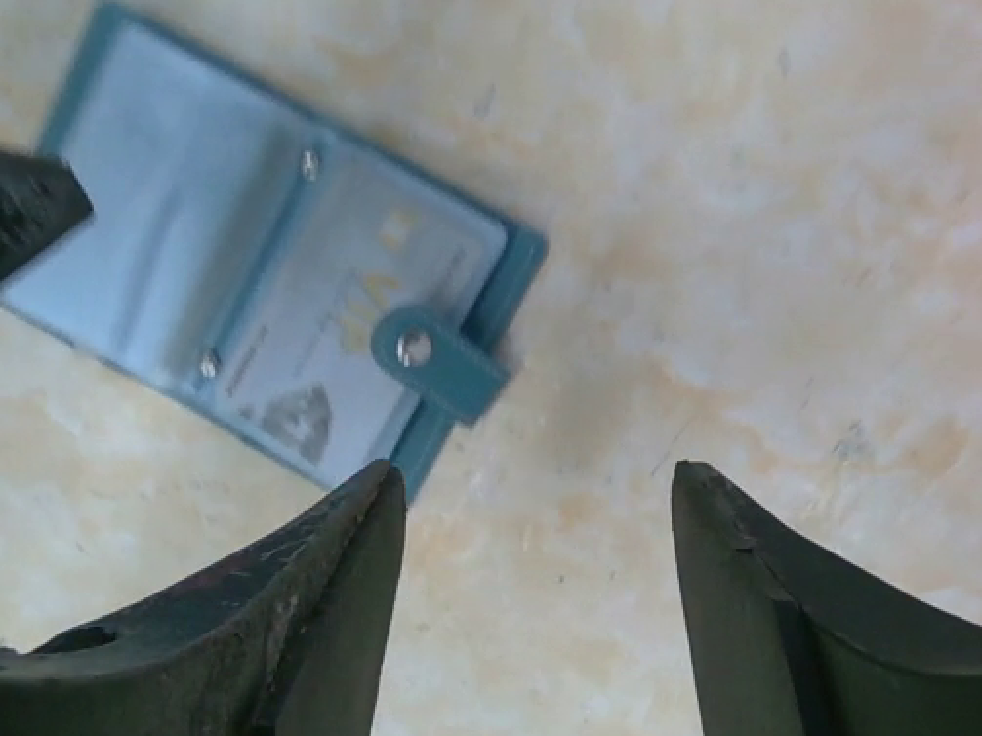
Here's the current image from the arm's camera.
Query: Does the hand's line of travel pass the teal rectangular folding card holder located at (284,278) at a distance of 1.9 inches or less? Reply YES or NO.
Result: NO.
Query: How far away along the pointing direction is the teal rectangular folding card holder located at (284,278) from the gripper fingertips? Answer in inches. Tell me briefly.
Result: 4.1 inches in the pointing direction.
